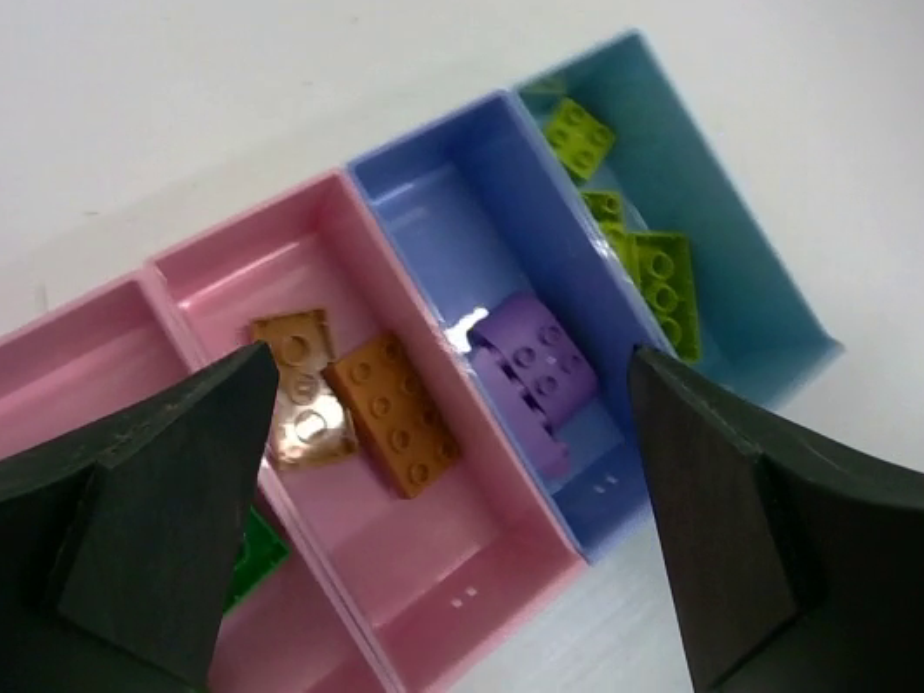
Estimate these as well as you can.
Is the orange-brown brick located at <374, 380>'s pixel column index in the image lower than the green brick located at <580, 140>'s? yes
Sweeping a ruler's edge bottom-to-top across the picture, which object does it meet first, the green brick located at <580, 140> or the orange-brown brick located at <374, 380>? the orange-brown brick
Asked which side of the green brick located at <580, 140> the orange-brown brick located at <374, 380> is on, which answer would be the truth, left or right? left
